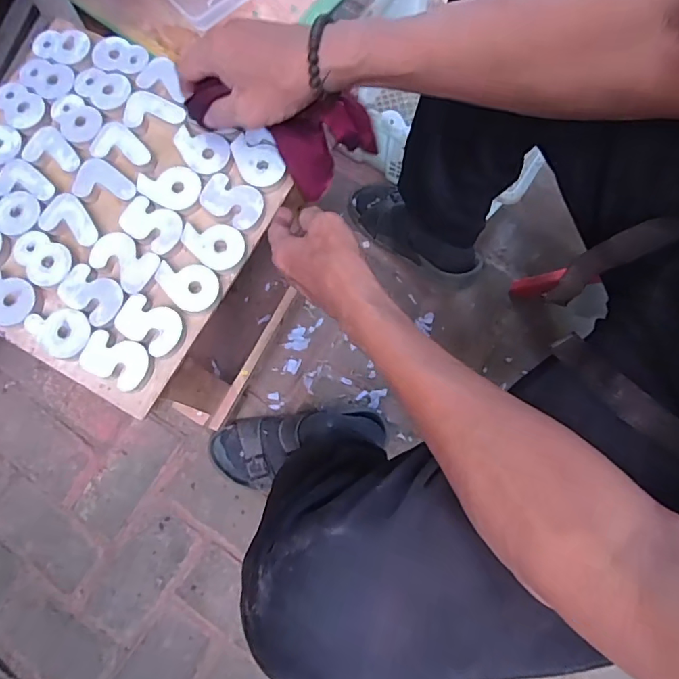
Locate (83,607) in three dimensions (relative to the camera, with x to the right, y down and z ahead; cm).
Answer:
(-39.3, 41.1, 74.5)

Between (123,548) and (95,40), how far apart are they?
0.694 m

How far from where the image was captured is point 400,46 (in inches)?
13.26

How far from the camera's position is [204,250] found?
45.8 centimetres

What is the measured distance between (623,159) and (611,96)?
105mm

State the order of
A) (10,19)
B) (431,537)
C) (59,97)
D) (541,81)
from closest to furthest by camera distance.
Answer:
(431,537) < (541,81) < (59,97) < (10,19)

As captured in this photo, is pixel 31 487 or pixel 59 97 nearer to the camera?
pixel 59 97

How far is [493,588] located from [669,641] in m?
0.082

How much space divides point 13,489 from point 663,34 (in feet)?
3.161

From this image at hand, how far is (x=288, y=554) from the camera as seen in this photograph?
11.38 inches

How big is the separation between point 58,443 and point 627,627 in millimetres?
811

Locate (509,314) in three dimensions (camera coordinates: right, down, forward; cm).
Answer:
(28.2, -4.2, 84.2)

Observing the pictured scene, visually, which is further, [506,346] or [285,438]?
[506,346]

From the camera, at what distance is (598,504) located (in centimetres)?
26.0

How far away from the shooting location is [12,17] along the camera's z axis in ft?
2.292

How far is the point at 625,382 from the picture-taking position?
352 millimetres

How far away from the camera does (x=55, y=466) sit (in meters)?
0.785

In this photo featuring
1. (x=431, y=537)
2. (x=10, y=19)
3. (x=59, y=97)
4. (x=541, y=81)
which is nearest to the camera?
(x=431, y=537)

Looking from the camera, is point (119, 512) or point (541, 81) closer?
point (541, 81)

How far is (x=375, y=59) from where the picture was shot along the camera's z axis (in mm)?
343

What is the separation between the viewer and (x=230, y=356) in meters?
0.824

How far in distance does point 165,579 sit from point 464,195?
2.296 ft

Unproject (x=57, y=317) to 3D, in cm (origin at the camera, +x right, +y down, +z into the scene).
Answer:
(-25.9, -2.0, 43.8)
